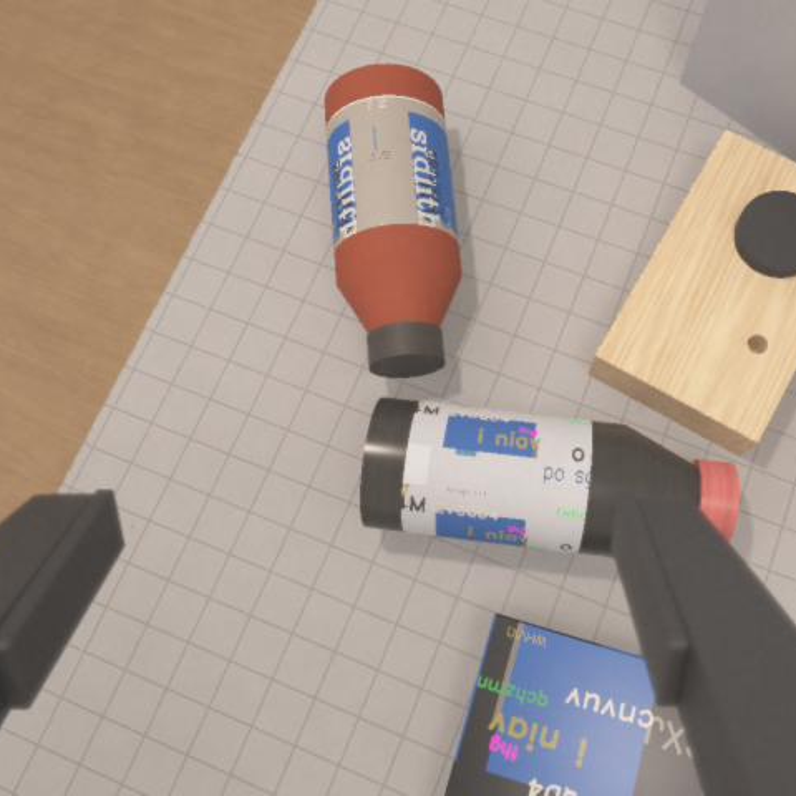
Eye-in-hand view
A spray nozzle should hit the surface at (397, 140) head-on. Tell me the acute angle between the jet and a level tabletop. about 77 deg
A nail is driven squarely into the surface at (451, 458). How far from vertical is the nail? about 0 deg
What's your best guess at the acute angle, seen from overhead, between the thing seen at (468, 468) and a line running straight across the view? about 8 deg
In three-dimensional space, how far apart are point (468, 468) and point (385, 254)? about 86 mm
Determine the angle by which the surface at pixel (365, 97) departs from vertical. about 78 deg
